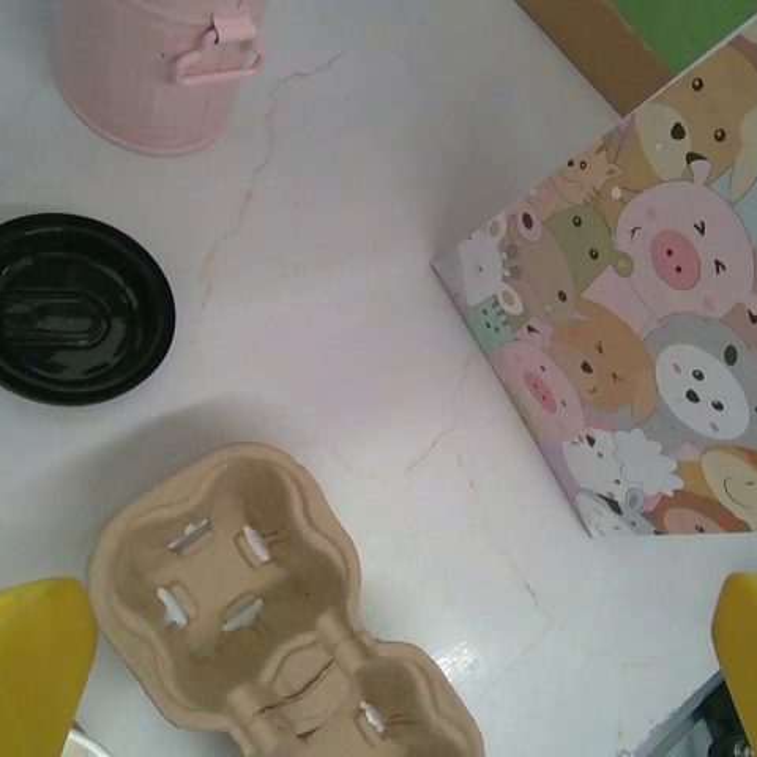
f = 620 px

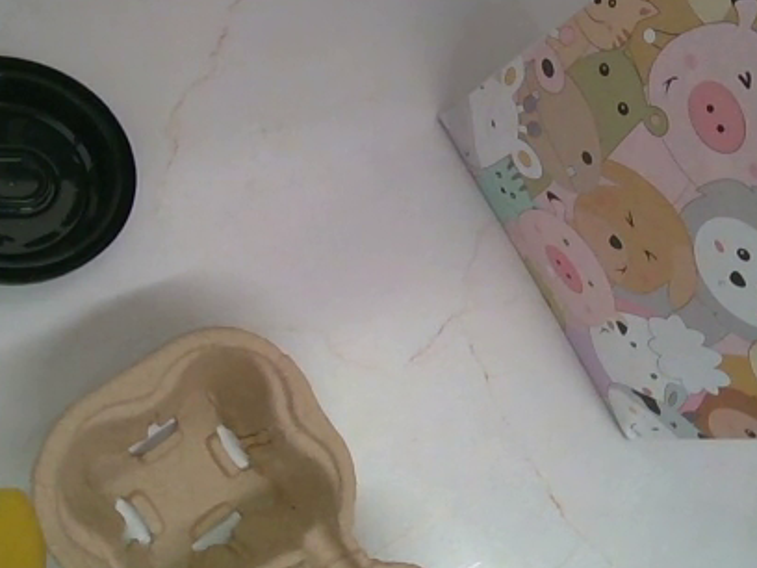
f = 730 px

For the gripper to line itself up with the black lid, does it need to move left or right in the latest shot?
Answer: left
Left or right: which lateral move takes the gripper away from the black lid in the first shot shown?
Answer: right
